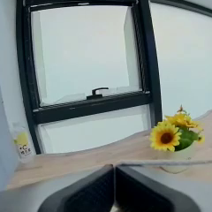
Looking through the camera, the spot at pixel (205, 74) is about 120.1 cm away.
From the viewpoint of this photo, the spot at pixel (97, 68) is 95.0 cm away.
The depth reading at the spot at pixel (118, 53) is 96.9 cm.
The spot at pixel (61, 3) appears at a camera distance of 74.7 cm.
